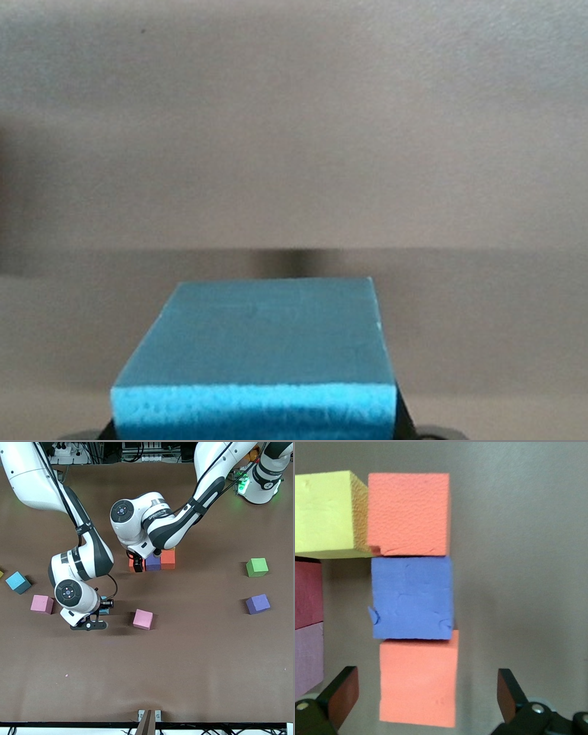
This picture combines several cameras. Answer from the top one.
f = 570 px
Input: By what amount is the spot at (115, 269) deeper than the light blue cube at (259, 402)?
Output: 10 cm
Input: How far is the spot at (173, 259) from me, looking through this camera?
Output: 21 cm
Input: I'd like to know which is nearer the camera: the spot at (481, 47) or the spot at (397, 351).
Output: the spot at (481, 47)
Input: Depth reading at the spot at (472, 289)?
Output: 21 cm
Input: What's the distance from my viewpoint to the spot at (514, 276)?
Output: 20 cm
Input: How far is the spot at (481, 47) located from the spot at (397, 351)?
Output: 12 cm
